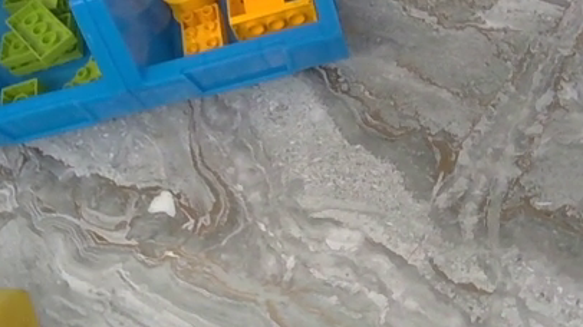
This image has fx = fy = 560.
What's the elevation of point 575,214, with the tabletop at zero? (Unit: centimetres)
Approx. 0.0 centimetres.
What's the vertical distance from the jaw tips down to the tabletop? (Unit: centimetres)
Approx. 25.9 centimetres.
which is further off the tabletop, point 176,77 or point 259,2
Point 176,77.
